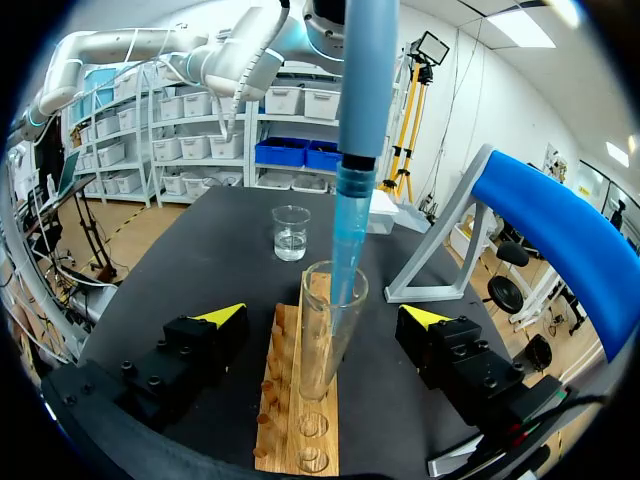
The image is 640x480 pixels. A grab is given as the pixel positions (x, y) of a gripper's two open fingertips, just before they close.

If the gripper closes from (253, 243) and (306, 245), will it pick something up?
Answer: No

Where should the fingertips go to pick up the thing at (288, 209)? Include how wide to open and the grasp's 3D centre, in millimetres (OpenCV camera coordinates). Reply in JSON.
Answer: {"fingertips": [[265, 228], [314, 230]], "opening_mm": 86, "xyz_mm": [-60, -8, 367]}

